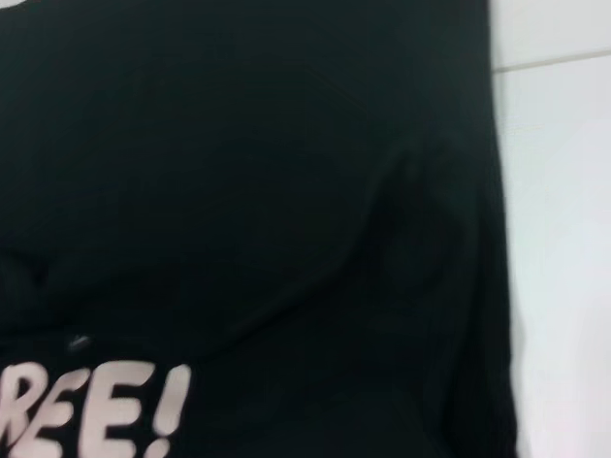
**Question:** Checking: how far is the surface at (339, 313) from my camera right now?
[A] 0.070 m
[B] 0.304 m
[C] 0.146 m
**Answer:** B

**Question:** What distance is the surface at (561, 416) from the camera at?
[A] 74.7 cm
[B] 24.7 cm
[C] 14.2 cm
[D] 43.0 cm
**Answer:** B

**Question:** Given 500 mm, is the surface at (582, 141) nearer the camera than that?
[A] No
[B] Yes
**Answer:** B

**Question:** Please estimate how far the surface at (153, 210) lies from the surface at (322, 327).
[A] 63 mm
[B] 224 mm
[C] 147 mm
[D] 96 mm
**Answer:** C

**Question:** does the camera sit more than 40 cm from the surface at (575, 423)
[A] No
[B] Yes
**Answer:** A

